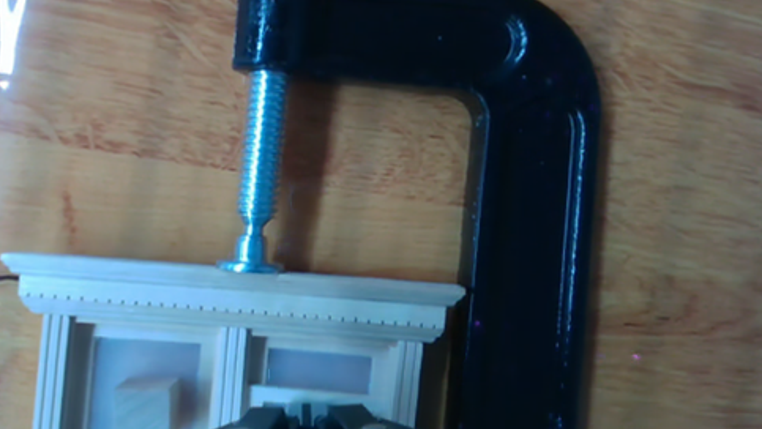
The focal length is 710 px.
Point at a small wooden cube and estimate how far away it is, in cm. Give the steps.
Position in the image: (145, 399)
Edges: (113, 410), (176, 413)
Size in pixels = √((176 - 113)² + (413 - 410)²) = 63 px
Physical size ≈ 2.2 cm
Depth = focal length × physical size / size in pixels = 710 × 2.2 / 63 = 24.8 cm
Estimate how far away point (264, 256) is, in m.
0.25
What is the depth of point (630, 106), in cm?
27.2
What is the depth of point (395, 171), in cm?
27.2
